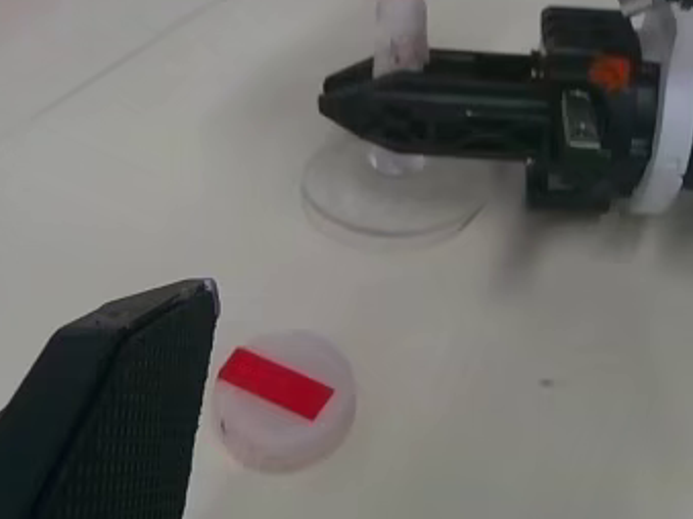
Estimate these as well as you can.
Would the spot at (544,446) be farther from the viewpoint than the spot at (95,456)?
yes
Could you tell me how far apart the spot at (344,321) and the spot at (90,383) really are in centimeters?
17.6
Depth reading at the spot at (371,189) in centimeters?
28.5
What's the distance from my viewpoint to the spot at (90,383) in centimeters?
7.2
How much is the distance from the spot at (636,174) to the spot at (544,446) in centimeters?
8.3
